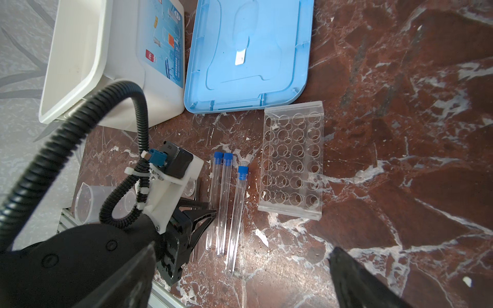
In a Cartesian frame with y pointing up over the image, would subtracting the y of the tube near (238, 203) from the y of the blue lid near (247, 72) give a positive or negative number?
positive
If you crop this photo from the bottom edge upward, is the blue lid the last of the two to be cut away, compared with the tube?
yes
